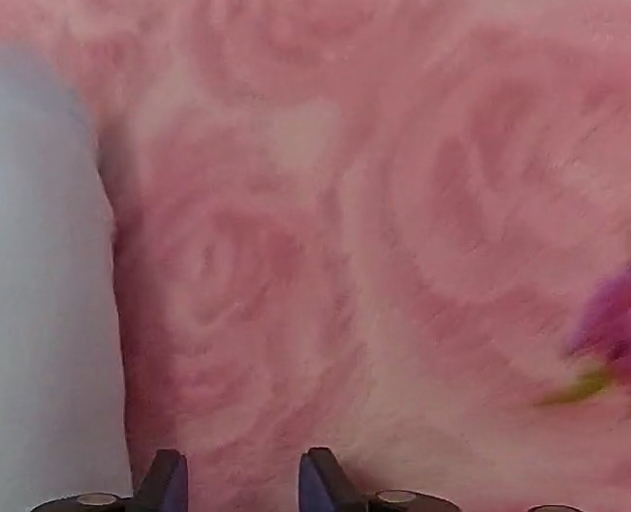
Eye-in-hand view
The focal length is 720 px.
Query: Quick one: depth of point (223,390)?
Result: Around 7.8 in.
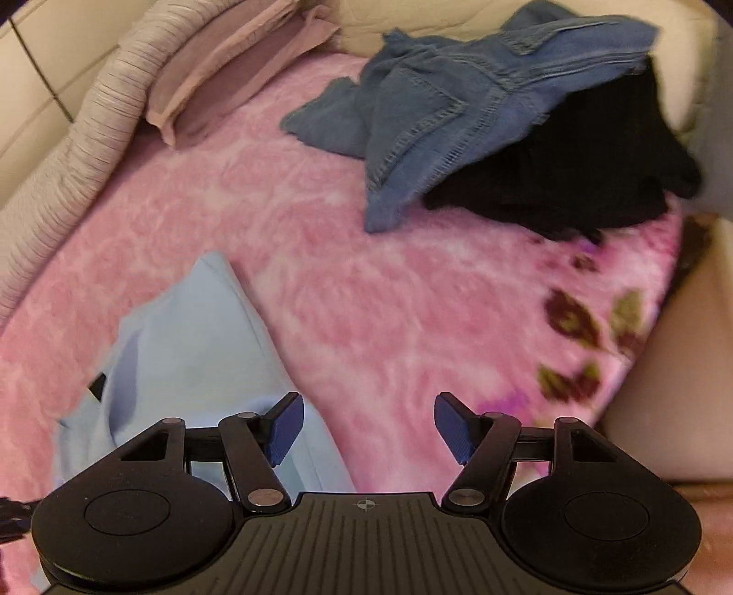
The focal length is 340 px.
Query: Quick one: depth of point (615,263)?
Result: Around 9.4 in.
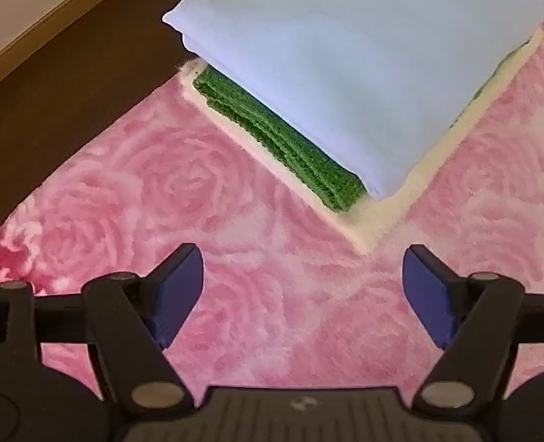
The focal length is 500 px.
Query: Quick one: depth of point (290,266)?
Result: Around 17.1 in.
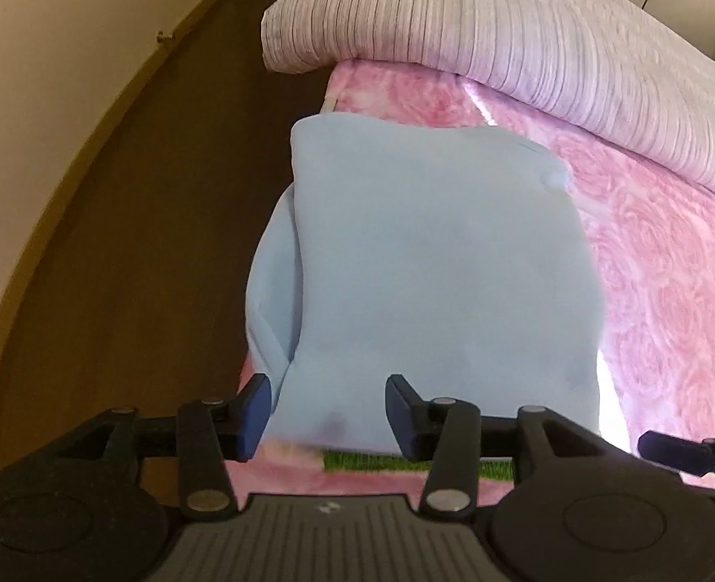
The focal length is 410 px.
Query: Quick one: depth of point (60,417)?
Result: Around 31.1 in.
